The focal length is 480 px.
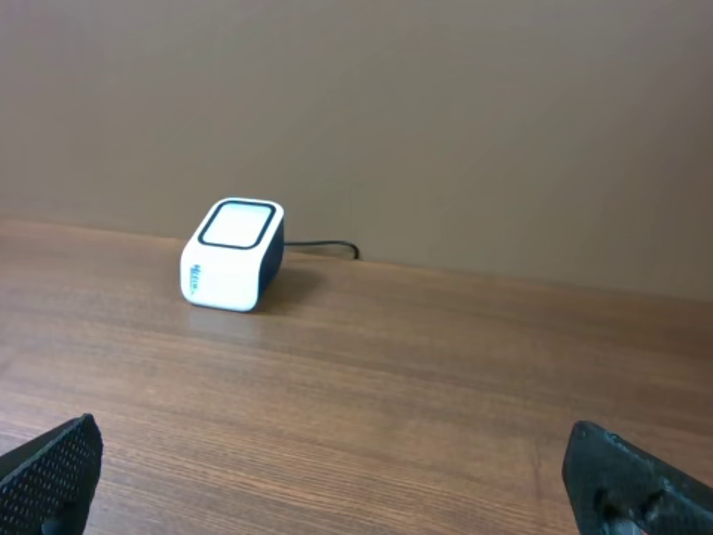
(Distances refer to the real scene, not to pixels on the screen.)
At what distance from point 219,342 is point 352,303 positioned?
0.152m

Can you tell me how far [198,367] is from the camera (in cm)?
41.5

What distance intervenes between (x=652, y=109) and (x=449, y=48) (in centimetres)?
22.1

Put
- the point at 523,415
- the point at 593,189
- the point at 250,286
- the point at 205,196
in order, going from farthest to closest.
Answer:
the point at 205,196 > the point at 593,189 > the point at 250,286 > the point at 523,415

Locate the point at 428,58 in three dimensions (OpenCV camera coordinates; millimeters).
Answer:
(79, -229, 531)

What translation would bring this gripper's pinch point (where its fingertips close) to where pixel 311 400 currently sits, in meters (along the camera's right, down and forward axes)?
(-0.032, 0.072, 0.290)

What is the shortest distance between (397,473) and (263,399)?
122 mm

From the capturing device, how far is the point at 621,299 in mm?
575

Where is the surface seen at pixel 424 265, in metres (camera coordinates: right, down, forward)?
(0.087, -0.003, 0.634)

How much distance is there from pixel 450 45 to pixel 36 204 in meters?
0.637

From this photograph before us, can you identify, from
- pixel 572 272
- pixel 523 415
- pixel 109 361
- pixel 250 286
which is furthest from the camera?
pixel 572 272

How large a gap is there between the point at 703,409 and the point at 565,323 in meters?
0.143

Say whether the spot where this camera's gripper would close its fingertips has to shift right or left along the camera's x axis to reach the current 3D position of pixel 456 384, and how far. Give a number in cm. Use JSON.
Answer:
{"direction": "right", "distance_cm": 9.0}

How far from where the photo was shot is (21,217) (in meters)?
0.723

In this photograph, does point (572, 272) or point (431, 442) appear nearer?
point (431, 442)

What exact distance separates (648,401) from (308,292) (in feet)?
1.116

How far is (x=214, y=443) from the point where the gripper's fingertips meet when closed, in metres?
0.276

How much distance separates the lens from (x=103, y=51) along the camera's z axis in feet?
1.945

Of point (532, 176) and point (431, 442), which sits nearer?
point (431, 442)

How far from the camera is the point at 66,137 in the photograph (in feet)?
2.142

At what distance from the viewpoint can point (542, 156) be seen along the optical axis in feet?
1.812

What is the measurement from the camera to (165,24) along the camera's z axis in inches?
22.29

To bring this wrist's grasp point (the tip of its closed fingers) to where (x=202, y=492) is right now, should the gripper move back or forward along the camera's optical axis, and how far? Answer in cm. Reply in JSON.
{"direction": "forward", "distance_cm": 20.5}

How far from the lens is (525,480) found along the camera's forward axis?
32.5 centimetres

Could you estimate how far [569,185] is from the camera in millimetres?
560

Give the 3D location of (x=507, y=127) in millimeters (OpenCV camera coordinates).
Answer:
(168, -157, 546)

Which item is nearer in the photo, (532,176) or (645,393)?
(645,393)
